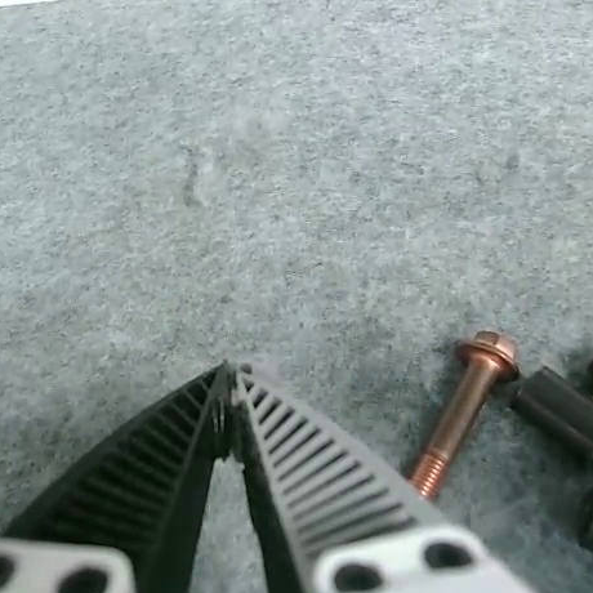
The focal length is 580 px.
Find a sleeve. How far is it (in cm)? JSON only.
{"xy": [567, 414], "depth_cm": 17.1}
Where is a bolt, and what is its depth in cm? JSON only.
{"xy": [466, 410], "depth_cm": 18.1}
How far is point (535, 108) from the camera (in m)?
0.278
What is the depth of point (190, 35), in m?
0.364
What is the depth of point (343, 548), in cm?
7.7
